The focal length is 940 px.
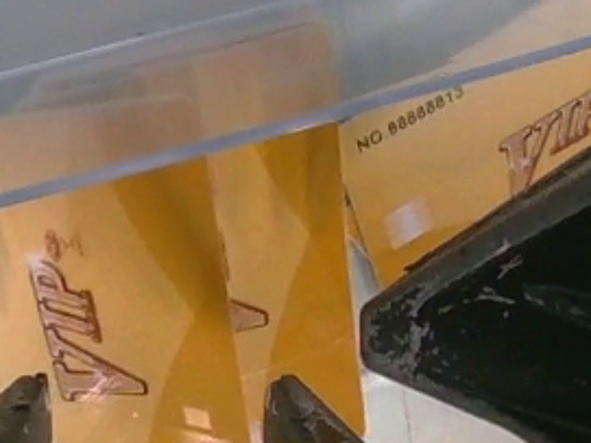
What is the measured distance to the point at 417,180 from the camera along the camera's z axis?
198 mm

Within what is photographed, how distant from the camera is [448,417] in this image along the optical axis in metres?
0.238

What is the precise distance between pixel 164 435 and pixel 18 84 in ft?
0.220

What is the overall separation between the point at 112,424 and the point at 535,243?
77 mm

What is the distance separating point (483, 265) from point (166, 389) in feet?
0.189

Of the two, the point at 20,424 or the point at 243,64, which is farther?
the point at 243,64

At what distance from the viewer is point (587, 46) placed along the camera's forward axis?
0.679ft

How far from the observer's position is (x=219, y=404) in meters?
0.163

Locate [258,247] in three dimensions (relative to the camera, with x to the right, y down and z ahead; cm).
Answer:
(-0.7, 0.5, 16.6)

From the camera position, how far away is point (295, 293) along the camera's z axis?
173mm

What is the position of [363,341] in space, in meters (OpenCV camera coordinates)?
(0.011, 0.020, 0.160)

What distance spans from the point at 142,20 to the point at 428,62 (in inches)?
2.45

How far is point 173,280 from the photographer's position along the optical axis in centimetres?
15.5

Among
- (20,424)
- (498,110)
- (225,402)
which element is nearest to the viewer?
(20,424)

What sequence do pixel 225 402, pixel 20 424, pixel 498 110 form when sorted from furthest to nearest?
pixel 498 110 → pixel 225 402 → pixel 20 424

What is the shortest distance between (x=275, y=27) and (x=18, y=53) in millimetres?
49

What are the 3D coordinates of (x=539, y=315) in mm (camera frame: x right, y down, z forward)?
(34, 13, 138)

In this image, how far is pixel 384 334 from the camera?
0.156 m

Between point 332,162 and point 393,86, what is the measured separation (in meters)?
0.030

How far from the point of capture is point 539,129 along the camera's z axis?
0.687 feet

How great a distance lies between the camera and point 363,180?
0.632 feet

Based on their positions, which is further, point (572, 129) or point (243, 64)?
point (572, 129)
